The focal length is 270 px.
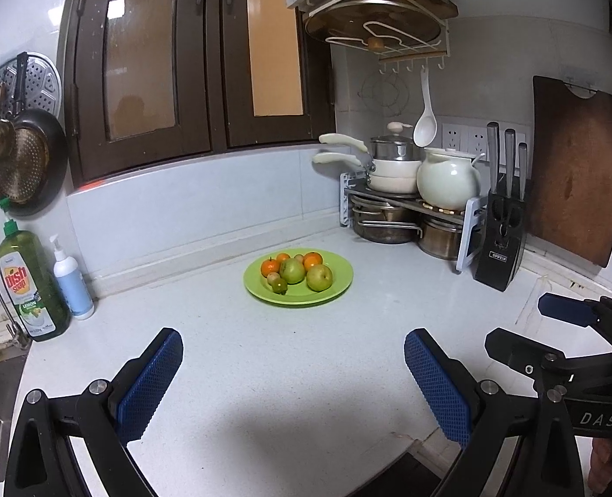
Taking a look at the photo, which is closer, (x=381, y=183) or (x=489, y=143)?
(x=489, y=143)

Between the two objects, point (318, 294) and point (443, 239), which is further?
point (443, 239)

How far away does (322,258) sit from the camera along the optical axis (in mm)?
579

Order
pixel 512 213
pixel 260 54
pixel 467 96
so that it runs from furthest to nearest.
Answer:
pixel 260 54 → pixel 467 96 → pixel 512 213

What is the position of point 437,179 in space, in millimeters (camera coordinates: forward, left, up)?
(515, -282, 148)

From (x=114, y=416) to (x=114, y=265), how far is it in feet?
1.934

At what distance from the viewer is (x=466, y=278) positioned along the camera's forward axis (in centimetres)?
52.3

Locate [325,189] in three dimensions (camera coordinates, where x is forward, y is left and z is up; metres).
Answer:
(0.776, -0.057, 0.172)

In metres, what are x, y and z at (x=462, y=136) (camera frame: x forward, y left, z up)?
(0.606, -0.434, 0.307)

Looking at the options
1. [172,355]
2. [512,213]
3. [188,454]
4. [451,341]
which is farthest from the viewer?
[512,213]

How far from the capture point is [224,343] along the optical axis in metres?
0.383

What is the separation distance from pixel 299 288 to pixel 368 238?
302mm

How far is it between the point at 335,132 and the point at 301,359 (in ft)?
2.314

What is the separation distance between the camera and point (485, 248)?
481 mm

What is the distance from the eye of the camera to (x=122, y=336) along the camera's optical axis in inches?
15.04

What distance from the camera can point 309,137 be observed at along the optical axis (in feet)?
2.506

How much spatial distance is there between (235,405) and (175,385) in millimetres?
93

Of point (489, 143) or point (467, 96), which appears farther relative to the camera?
point (467, 96)

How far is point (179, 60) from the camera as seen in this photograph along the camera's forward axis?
487mm

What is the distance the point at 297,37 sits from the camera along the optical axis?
64.2 centimetres

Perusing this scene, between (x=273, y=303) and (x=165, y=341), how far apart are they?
39.1 cm

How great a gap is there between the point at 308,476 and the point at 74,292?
52.2 centimetres

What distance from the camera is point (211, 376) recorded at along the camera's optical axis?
1.062ft
